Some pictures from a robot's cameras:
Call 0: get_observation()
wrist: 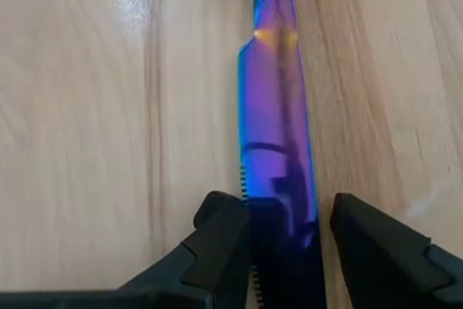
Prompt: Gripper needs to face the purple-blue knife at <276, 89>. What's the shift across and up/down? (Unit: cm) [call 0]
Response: Left 0.6 cm and up 3.7 cm

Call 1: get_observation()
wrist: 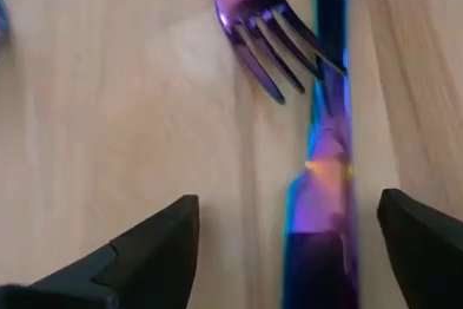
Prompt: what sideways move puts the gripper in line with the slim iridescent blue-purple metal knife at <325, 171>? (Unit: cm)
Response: Right 0.8 cm

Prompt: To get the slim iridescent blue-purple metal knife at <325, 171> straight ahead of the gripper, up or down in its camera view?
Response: Up

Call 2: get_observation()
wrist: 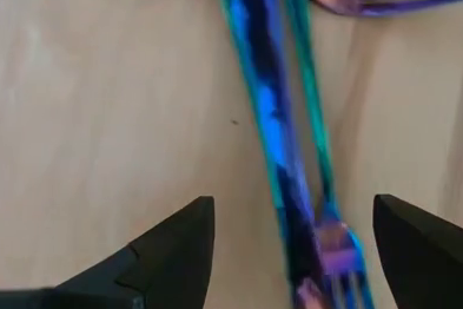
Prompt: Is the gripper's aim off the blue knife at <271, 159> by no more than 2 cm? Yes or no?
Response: Yes

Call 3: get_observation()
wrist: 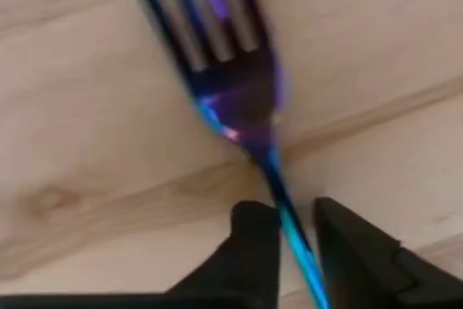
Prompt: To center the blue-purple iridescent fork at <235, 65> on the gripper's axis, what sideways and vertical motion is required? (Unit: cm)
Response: Left 1.6 cm and up 4.4 cm

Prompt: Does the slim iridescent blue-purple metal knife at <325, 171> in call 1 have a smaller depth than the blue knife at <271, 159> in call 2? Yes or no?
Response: Yes

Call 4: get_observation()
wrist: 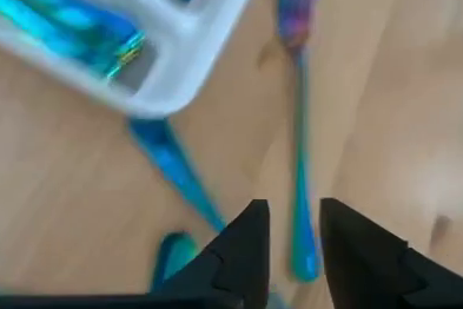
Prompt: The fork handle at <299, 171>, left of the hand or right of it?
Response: Right

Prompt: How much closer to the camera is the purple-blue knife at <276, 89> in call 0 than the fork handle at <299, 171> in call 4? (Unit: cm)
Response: 12.7 cm

